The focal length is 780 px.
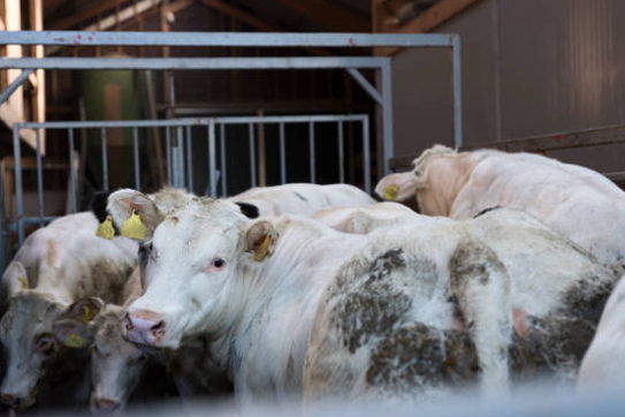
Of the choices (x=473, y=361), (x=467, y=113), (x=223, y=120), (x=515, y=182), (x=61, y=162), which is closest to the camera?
(x=473, y=361)

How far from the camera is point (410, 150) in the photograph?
11.0 metres

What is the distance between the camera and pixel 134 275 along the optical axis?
5027mm

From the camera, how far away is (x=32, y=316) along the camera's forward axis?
15.7 feet

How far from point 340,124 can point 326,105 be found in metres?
12.3

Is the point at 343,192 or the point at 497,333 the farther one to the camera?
the point at 343,192

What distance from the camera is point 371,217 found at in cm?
390

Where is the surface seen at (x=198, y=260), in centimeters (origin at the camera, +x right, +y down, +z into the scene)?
(-44, 20, 300)

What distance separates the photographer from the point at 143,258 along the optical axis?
359 cm

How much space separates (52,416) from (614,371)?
453cm

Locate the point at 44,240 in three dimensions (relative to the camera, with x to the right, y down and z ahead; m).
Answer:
(-2.00, 0.24, 5.79)

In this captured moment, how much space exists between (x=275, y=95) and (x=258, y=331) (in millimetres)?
16160

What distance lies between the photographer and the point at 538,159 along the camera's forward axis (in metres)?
4.53

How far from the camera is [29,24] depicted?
13.8 meters

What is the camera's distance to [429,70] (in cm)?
993

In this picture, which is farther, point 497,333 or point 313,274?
point 313,274

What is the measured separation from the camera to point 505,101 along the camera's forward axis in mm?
8266

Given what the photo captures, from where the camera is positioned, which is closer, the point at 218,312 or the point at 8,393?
the point at 218,312

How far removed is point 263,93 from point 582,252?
16959mm

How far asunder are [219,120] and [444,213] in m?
2.08

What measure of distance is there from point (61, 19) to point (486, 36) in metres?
13.4

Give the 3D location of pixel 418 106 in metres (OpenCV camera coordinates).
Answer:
(1.41, -1.36, 10.43)

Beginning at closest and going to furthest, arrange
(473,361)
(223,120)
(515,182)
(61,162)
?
(473,361) → (515,182) → (223,120) → (61,162)
